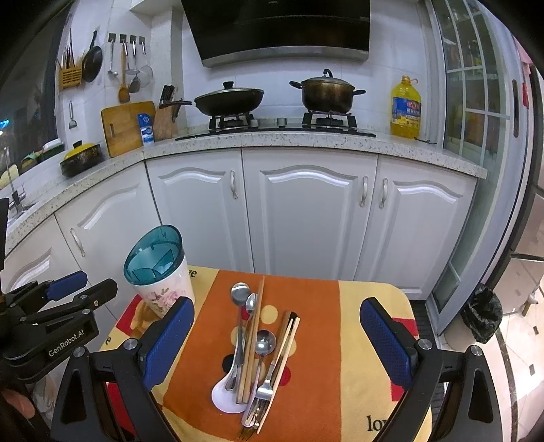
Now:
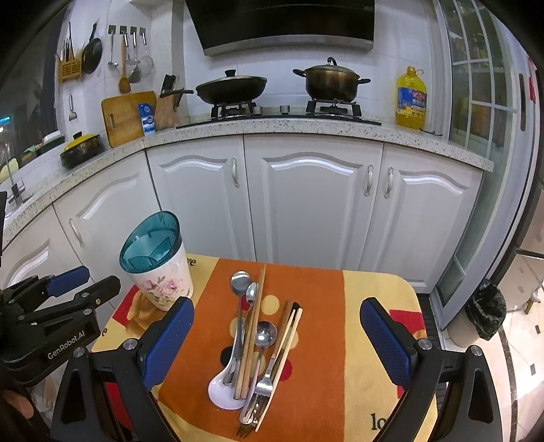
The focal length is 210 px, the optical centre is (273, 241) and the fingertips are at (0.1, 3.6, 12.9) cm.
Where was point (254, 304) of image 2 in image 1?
[254, 314]
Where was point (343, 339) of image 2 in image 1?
[339, 346]
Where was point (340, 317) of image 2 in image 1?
[335, 325]
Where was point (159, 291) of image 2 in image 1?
[162, 302]
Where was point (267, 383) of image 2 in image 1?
[267, 387]
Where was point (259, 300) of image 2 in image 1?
[258, 310]
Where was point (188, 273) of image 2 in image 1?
[190, 284]
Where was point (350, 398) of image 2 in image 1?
[345, 403]
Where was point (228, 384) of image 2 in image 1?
[230, 390]
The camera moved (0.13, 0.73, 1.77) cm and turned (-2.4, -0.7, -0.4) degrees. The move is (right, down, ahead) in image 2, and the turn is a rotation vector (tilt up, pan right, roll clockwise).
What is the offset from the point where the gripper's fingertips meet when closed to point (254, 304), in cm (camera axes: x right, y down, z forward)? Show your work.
Match in image 1: (254, 314)
Lens distortion: small
With the camera's turn undone = (254, 314) rotated by (2.4, 0.7, 0.4) degrees = (256, 304)
Shift in x = 256 - 254 = 2 px, too small to triangulate
Depth by eye ≈ 33.2 cm
Right of the camera ≈ -3.1 cm
Down from the camera ≈ 10.4 cm
Offset = (right, down, depth) - fingertips = (-3.1, 10.4, 33.2) - (0.1, 3.6, 12.9) = (-3.2, 6.8, 20.3) cm
Would closing now pinch that exact spot? no
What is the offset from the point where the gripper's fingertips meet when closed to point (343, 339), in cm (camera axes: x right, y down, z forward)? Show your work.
Match in image 1: (339, 346)
Lens distortion: too large to triangulate
Depth by eye ≈ 28.6 cm
Right of the camera ≈ 10.8 cm
Down from the camera ≈ 15.2 cm
Offset = (right, down, depth) - fingertips = (10.8, 15.2, 28.6) - (0.1, 3.6, 12.9) = (10.7, 11.6, 15.7) cm
Would closing now pinch that exact spot? no
